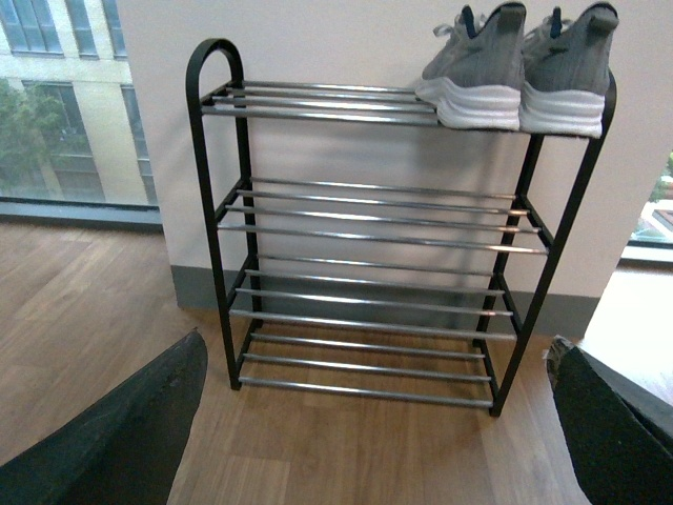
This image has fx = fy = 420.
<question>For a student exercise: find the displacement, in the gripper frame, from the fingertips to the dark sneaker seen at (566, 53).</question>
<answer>Right by 21.6 cm, up by 4.0 cm and forward by 37.3 cm</answer>
